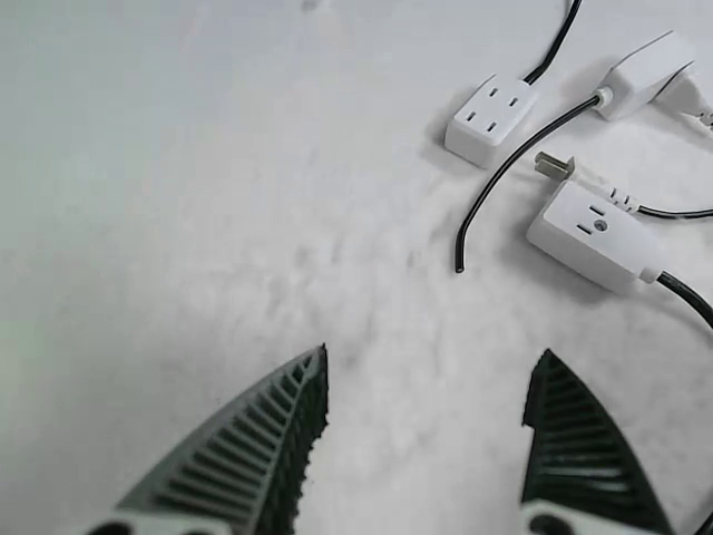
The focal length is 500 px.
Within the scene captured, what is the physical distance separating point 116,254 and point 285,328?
91mm

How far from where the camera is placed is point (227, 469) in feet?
0.276

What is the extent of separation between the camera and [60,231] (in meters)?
0.248

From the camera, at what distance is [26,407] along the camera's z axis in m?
0.207

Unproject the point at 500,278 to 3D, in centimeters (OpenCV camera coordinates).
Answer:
(6.6, 0.4, 23.1)

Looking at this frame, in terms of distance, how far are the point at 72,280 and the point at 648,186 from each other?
0.283m

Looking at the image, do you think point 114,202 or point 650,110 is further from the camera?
point 650,110

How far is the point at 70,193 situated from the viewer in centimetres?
25.8

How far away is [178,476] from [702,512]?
195mm

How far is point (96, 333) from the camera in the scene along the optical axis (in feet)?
0.726

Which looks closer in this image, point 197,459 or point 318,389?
point 197,459

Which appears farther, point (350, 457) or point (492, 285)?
point (492, 285)

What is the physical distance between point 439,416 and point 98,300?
15.9 centimetres

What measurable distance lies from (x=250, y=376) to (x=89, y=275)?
0.093 m

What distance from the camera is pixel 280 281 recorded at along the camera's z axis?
23.2cm

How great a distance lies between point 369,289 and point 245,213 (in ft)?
0.245

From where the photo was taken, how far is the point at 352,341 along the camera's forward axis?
21.8 cm

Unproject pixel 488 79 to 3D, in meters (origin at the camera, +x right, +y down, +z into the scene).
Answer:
(0.069, -0.100, 0.268)

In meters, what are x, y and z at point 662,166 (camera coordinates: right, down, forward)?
(0.157, -0.052, 0.260)

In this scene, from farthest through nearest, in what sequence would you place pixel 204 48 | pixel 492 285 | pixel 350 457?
1. pixel 204 48
2. pixel 492 285
3. pixel 350 457

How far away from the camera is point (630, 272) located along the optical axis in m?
0.211

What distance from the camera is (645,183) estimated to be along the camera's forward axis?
0.255m

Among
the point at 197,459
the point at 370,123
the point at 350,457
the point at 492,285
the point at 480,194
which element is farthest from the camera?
the point at 370,123
